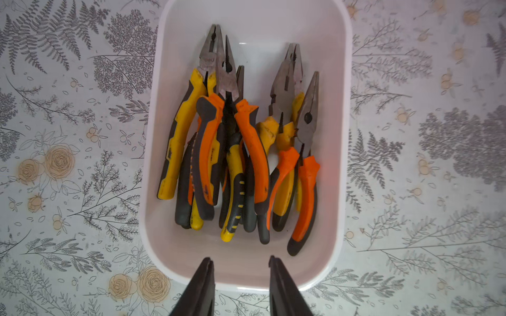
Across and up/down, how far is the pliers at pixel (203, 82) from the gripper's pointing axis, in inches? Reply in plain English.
To center the pliers at pixel (203, 82) on the tool axis, the gripper moves 1.7 inches to the left and 3.0 inches up.
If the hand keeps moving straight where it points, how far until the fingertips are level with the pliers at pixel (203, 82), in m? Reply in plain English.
The gripper's remaining advance to be level with the pliers at pixel (203, 82) is 0.127 metres.
